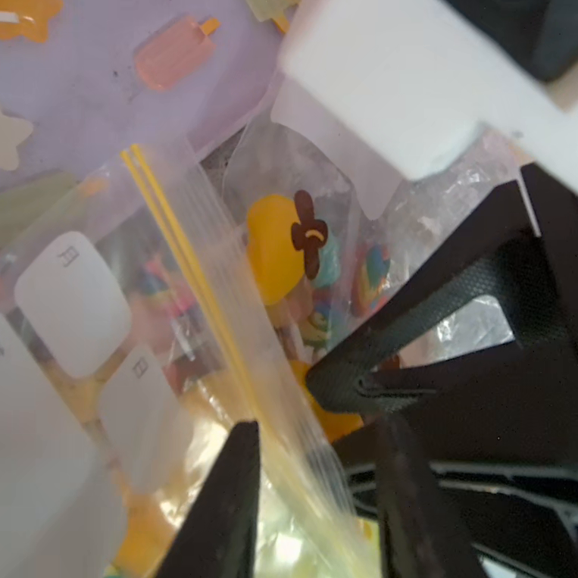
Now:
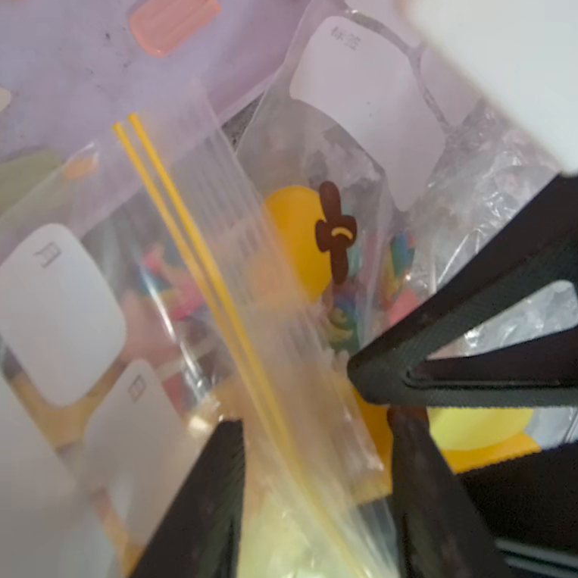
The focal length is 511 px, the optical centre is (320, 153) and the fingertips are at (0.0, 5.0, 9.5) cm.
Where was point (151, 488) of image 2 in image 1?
[154, 453]
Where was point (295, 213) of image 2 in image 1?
[274, 219]
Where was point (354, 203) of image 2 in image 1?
[326, 212]
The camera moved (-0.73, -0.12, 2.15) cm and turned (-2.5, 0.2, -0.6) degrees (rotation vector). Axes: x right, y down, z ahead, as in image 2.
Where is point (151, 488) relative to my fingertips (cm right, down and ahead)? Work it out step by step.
Match in image 1: (154, 453)
Lens distortion: small
With the camera's turn undone = (154, 453) rotated by (2.5, -0.2, 0.6) degrees = (153, 422)
Disparity in y = 422 - 488 = -66 px
Pixels from centre = 422 - 153 = 269 px
Depth = (focal length * move down - pixels from centre * move ahead) / disparity = (511 * (-0.12) - 269 * 2.15) / (-66) = (-61.32 - 578.35) / (-66) = -639.67 / (-66) = 9.7 cm
Right of the camera: about -3.2 cm
Down from the camera: about 6.0 cm
Offset = (right, down, depth) - fingertips = (-3.2, 6.0, 9.7) - (0.0, 5.0, 9.5) = (-3.2, 1.0, 0.2) cm
Between the fingers? maybe
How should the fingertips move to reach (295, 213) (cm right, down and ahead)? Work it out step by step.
Match in image 1: (274, 219)
Lens distortion: small
With the camera's turn undone = (274, 219) rotated by (2.5, -0.2, 0.6) degrees = (272, 196)
Disparity in x = 272 - 295 = -23 px
Pixels from centre = 272 - 320 = -48 px
Depth = (focal length * move right - pixels from centre * move ahead) / disparity = (511 * (-0.73) - (-48) * 2.15) / (-23) = (-373.03 - (-103.2)) / (-23) = -269.83 / (-23) = 11.7 cm
Right of the camera = (x - centre x) * depth / focal length = (295 - 320) * 11.7 / 511 = -0.6 cm
Down from the camera = (y - centre y) * depth / focal length = (213 - 153) * 11.7 / 511 = 1.4 cm
Offset = (right, down, depth) - fingertips = (-0.6, 1.4, 11.7) - (0.0, 5.0, 9.5) = (-0.6, -3.6, 2.2) cm
Between the fingers? no
